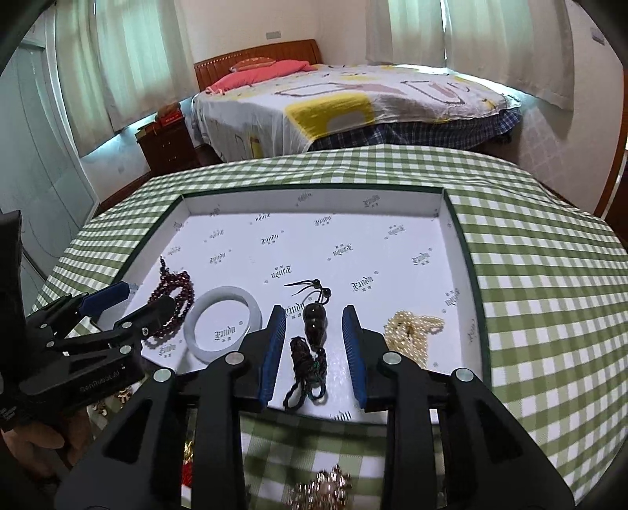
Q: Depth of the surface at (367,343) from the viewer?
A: It's about 8.5 centimeters away.
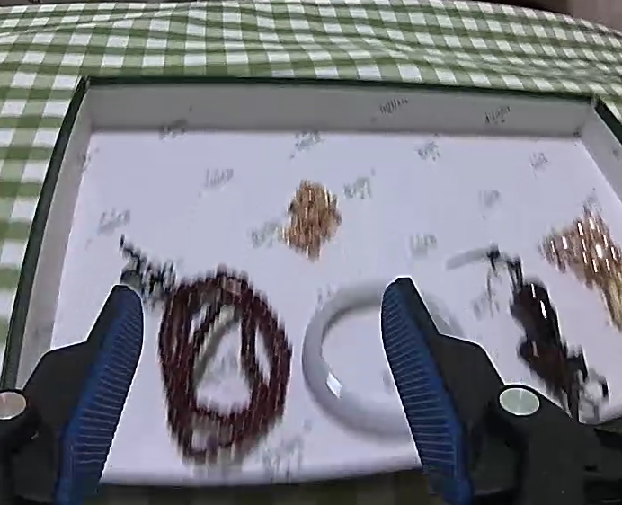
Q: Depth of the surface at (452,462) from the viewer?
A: It's about 7.8 centimeters away.
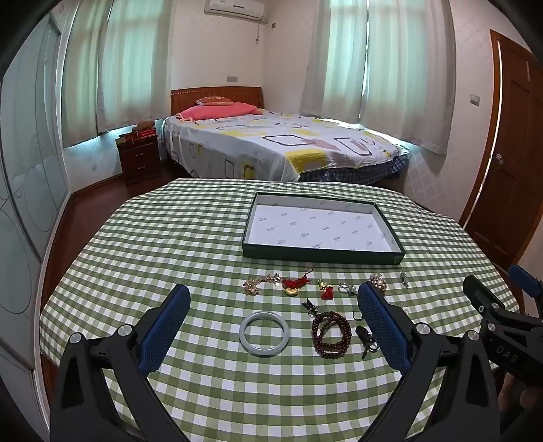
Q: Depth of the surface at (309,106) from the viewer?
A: It's about 208.4 centimeters away.
